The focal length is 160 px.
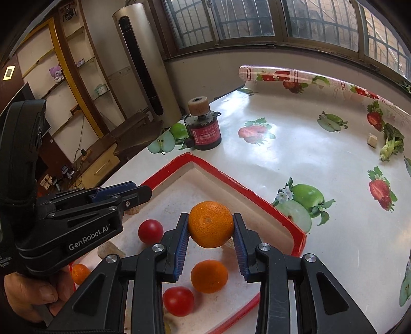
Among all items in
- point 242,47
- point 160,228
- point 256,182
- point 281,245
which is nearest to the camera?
point 281,245

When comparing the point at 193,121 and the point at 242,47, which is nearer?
the point at 193,121

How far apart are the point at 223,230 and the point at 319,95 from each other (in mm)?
441

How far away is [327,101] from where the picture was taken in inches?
11.84

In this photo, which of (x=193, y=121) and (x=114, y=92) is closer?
(x=193, y=121)

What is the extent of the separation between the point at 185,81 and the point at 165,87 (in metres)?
0.246

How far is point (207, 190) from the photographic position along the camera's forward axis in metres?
0.220

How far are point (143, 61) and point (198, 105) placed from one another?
163.1 cm

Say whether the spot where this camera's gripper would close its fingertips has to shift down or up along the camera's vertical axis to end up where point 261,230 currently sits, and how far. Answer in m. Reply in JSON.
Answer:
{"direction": "down", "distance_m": 0.024}

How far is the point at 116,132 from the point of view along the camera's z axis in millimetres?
1249

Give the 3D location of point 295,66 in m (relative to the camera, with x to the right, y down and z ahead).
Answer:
(0.613, -0.785, 0.792)

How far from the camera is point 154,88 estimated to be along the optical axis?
1.488 m

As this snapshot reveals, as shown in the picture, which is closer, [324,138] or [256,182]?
[256,182]

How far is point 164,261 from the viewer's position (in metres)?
0.069

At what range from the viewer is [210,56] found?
1176 millimetres

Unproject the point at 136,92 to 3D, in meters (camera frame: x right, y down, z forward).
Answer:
(-0.941, -1.077, 1.661)

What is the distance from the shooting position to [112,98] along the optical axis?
4.747 ft

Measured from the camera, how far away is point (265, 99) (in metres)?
0.373

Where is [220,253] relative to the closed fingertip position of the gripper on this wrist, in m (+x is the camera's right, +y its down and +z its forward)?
(0.011, 0.047, 0.031)

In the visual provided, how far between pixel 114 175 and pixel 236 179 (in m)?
0.225

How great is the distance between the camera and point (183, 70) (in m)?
1.506

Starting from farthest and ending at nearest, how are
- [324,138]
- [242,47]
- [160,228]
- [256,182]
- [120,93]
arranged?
[120,93] → [242,47] → [324,138] → [256,182] → [160,228]

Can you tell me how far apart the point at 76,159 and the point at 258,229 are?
2134 mm

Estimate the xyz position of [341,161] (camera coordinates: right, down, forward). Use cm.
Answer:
(22.1, -2.5, 19.6)

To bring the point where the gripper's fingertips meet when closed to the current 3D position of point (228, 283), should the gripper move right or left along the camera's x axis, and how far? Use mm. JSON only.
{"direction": "right", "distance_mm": 18}

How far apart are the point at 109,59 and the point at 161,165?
202.7 centimetres

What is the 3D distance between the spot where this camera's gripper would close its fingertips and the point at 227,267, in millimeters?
65
